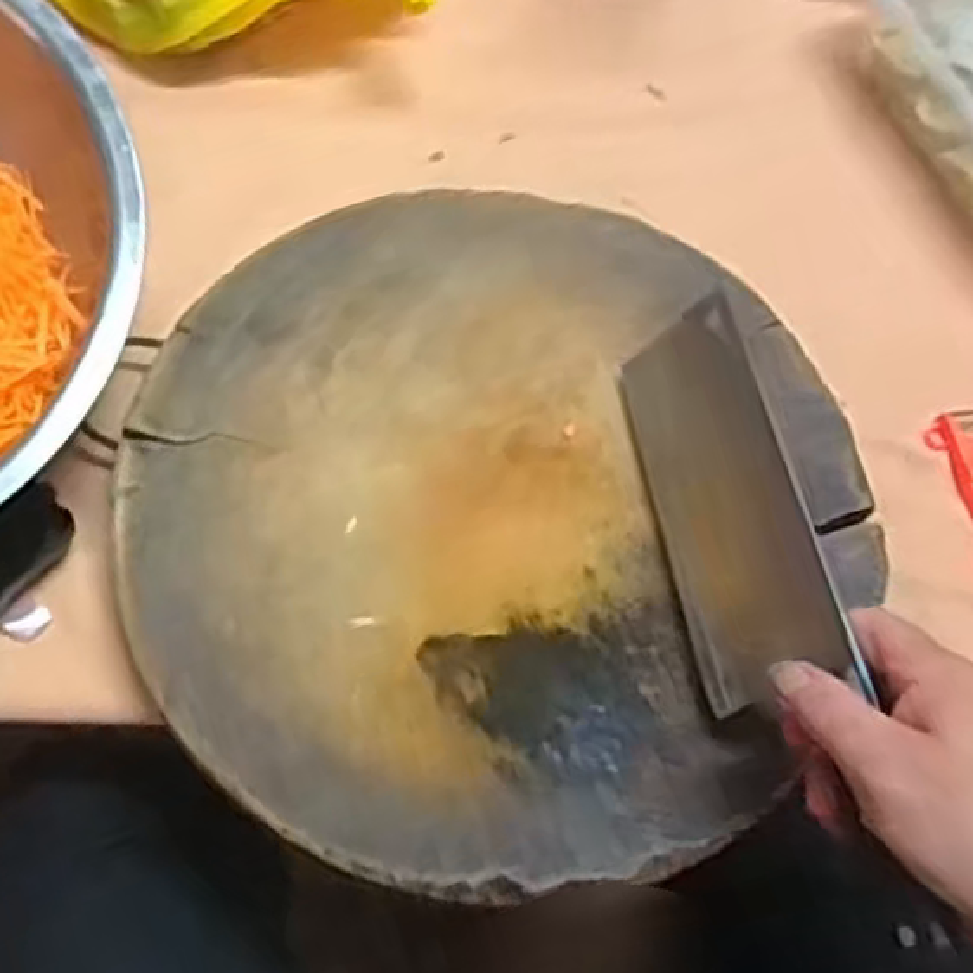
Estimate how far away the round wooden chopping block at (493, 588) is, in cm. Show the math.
Opposite edges: (114, 515), (871, 515)
True size ≈ 37.5 cm
Apparent size = 871 - 114 = 757 px
Focal length ≈ 1190 px
Depth = focal length * true size / apparent size = 1190 * 37.5 / 757 = 58.9 cm
